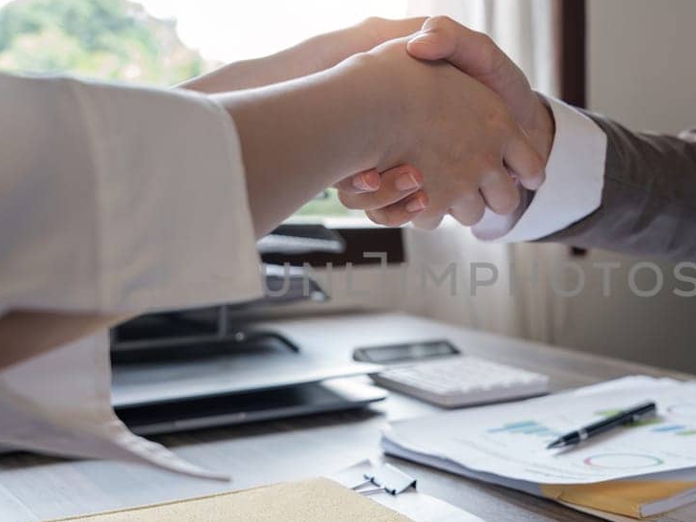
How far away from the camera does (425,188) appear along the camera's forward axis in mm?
824

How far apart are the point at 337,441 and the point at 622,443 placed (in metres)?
0.25

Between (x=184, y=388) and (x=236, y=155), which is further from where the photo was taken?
(x=184, y=388)

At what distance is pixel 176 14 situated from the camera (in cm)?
167

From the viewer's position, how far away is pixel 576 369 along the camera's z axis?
1.23m

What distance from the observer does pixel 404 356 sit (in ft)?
4.18

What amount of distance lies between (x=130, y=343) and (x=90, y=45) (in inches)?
24.6

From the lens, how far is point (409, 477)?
750 millimetres

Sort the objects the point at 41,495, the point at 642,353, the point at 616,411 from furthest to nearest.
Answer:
the point at 642,353
the point at 616,411
the point at 41,495

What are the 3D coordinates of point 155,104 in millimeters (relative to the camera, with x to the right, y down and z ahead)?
(-86, -71, 486)

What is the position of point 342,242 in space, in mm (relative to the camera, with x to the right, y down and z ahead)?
(-7, -32, 1830)

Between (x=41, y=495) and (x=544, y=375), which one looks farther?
(x=544, y=375)

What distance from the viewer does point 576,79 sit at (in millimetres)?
1936

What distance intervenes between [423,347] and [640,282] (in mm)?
983

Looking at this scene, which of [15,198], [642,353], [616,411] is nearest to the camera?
[15,198]

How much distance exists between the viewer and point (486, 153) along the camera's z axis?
34.1 inches

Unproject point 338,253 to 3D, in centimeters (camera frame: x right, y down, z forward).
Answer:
(-1, -1, 179)

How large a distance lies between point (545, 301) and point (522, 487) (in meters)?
1.24

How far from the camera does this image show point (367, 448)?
34.6 inches

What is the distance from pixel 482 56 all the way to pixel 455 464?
33 centimetres

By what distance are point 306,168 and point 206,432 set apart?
45 centimetres

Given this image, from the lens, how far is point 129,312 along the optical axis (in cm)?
47

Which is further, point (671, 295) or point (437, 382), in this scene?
point (671, 295)
